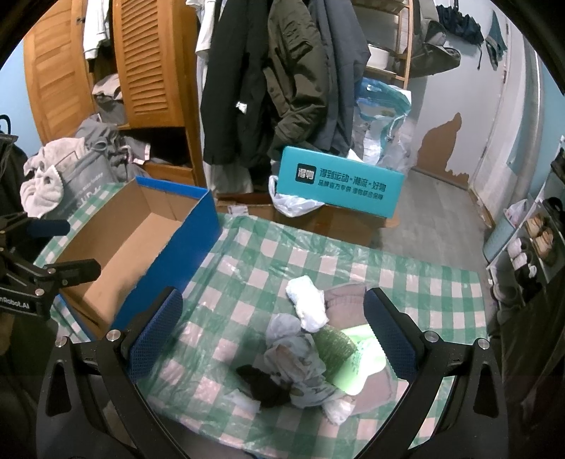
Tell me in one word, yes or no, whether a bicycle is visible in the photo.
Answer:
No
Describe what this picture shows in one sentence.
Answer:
A cluttered room seen from between dark gripper parts, with a pile of crumpled fabric items and an open box on a checked surface, and clothes hanging behind.
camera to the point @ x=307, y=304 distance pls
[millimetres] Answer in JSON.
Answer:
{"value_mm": 293}
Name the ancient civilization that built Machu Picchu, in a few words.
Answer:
The Inca
